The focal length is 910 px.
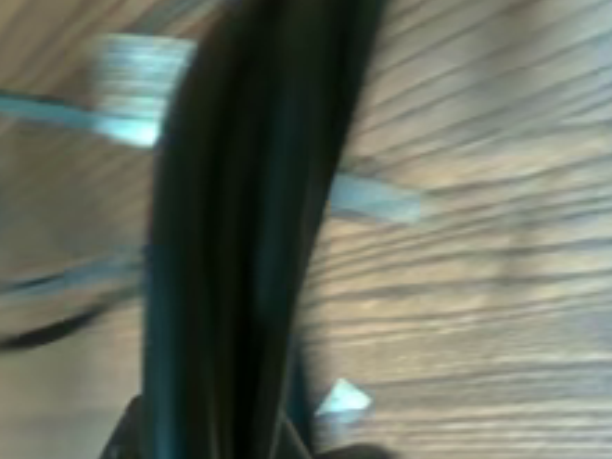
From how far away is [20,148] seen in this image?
39.9cm

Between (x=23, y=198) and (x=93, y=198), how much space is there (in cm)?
4.9

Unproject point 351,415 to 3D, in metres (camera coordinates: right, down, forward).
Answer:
(0.016, 0.068, 0.350)

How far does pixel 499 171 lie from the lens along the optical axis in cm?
27.8

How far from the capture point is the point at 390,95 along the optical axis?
0.288 meters

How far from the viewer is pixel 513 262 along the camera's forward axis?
0.288 meters

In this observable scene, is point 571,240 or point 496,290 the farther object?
point 496,290

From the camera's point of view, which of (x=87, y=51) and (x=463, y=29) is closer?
(x=463, y=29)

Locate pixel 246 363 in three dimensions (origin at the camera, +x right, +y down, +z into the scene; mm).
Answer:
(-5, 11, 75)

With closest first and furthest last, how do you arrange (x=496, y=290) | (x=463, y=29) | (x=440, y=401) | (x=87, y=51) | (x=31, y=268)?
(x=463, y=29) → (x=496, y=290) → (x=440, y=401) → (x=87, y=51) → (x=31, y=268)

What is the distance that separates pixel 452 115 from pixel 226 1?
0.089 meters

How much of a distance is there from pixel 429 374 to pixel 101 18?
0.591 ft

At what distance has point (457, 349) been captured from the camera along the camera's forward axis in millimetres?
312

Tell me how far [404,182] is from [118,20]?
5.07 inches

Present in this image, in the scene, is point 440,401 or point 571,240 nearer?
point 571,240

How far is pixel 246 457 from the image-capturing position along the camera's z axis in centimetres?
7.4

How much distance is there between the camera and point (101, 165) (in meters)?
0.373

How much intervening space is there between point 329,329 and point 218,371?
10.57 inches

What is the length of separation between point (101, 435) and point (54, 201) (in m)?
0.121

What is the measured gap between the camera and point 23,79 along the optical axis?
0.382 m

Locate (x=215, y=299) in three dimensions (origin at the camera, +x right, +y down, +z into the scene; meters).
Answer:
(-0.007, 0.005, 0.074)

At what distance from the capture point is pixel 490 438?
1.049ft

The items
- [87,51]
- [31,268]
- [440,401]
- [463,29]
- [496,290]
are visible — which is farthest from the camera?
[31,268]
